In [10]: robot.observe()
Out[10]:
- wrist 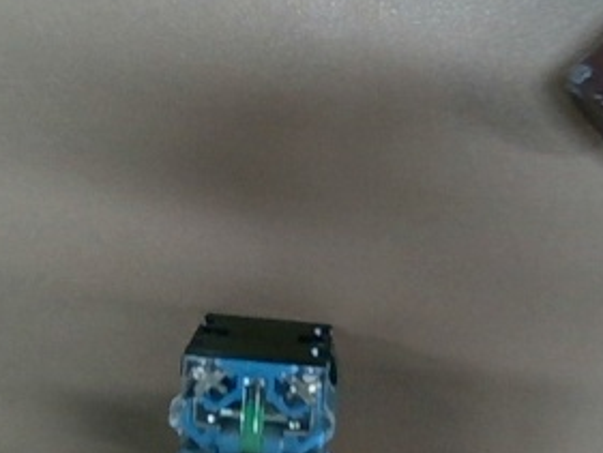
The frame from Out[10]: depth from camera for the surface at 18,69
20.0 cm
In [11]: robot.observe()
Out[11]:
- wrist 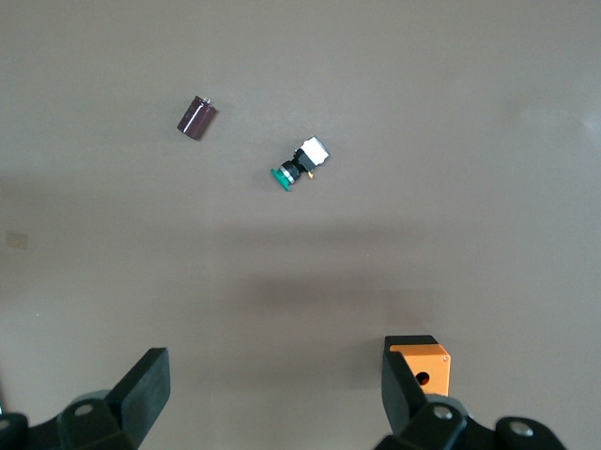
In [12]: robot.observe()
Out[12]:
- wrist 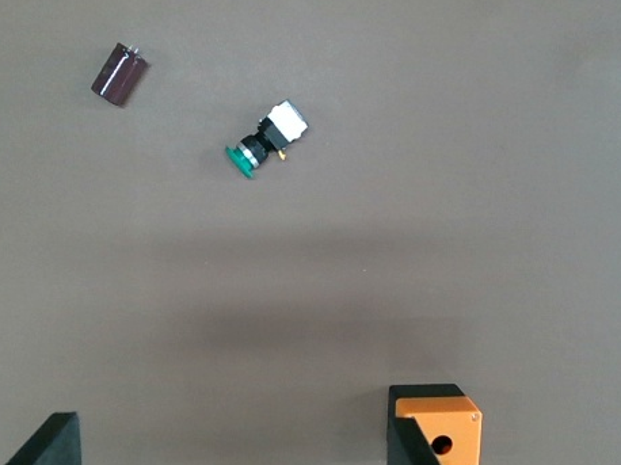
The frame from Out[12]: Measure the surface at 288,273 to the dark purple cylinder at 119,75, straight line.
25.3 cm
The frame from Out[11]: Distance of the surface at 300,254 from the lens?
53.8 cm
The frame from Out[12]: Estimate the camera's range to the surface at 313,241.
54.3 cm
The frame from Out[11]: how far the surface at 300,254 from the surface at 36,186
38.8 cm
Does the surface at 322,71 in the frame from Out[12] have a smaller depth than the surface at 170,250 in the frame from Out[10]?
no
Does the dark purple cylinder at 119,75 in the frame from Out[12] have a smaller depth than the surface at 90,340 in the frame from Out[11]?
yes
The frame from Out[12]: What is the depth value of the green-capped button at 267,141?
50.2 cm
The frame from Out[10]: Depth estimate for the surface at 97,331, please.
21.5 cm
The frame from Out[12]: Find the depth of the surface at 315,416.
57.5 cm
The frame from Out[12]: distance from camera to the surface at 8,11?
47.8 cm
